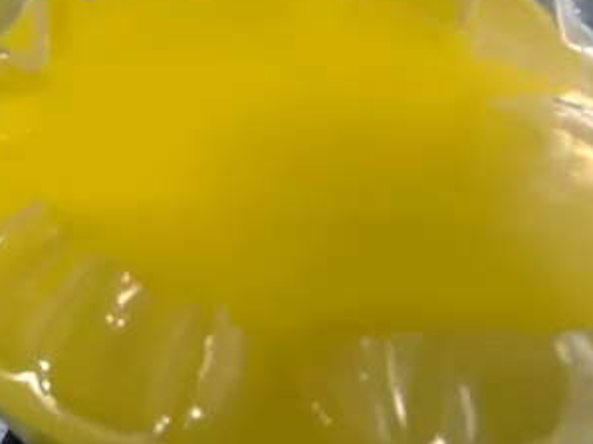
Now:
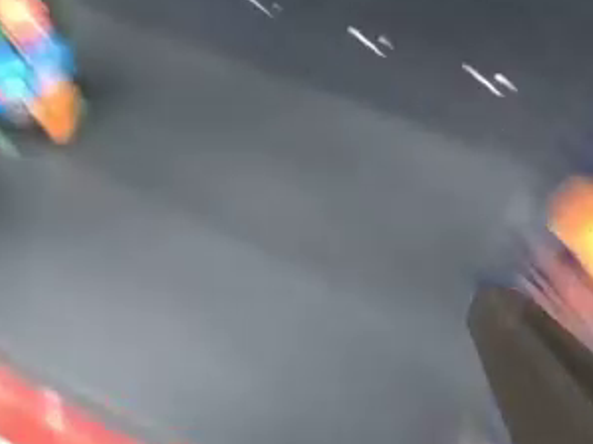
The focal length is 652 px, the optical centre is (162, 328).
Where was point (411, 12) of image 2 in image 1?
out of view
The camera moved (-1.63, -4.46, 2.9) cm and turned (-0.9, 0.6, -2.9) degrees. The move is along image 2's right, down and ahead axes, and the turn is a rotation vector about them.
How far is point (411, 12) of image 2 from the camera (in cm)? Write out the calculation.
Match in image 1: out of view, so can't triangulate
Depth by eye ≈ 39.6 cm
